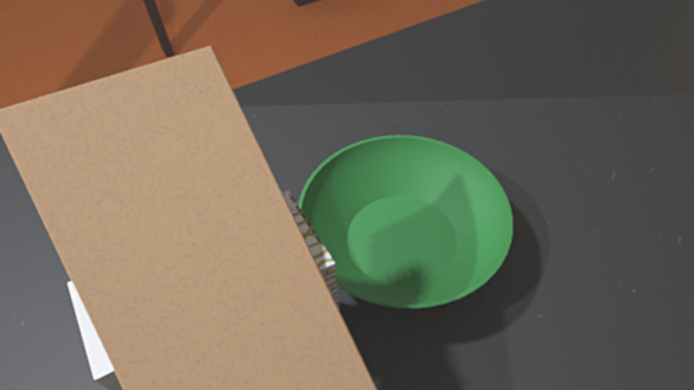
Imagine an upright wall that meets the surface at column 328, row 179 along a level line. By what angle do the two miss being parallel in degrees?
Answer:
36°
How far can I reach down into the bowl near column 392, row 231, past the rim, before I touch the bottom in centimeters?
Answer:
2.5 cm
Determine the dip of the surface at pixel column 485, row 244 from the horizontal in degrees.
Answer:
46°
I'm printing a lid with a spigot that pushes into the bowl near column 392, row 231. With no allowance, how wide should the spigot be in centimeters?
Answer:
10.5 cm
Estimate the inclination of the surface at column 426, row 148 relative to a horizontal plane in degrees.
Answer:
60°
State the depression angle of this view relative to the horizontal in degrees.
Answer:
51°
